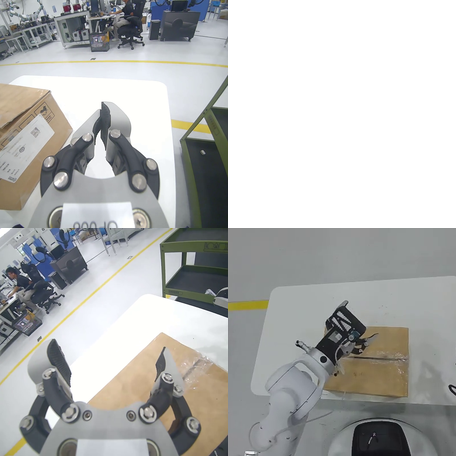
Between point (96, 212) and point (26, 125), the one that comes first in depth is point (96, 212).
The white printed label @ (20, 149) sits 0.6 feet from the camera.
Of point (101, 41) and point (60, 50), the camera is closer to point (101, 41).
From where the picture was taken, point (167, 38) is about 9.1 feet away.
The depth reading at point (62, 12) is 8.9 feet.
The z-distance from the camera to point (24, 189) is 0.7 feet.
